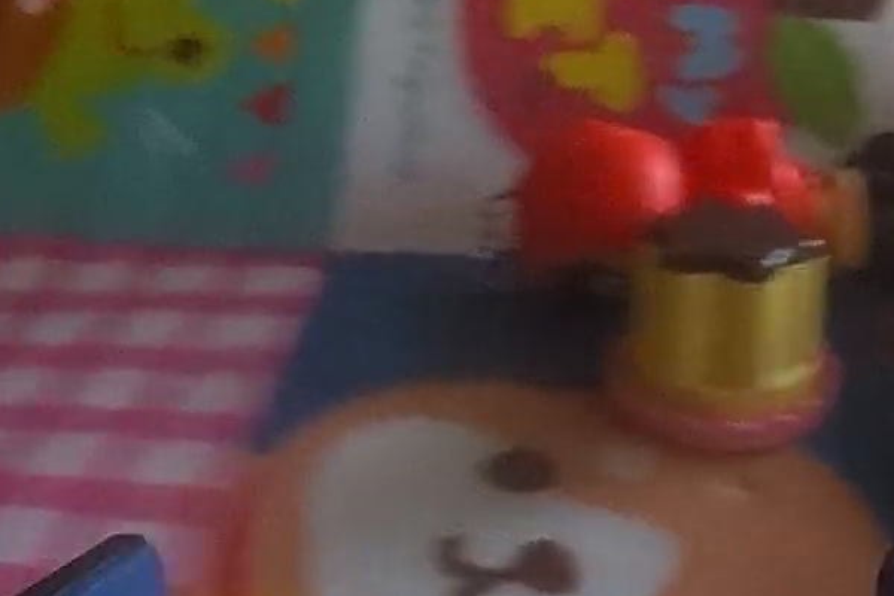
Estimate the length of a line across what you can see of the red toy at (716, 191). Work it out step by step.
True size ≈ 9.4 cm
Edges: (514, 198), (861, 186)
Apparent size = √((861 − 514)² + (198 − 186)²) = 347 px
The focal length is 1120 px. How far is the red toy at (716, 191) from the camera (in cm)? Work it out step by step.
Distance = focal length × true size / apparent size = 1120 × 9.4 / 347 = 30.3 cm
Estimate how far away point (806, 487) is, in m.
0.235
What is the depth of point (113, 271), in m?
0.332
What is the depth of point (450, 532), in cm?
22.5
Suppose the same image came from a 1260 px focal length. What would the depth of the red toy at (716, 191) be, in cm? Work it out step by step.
Distance = focal length × true size / apparent size = 1260 × 9.4 / 347 = 34.1 cm
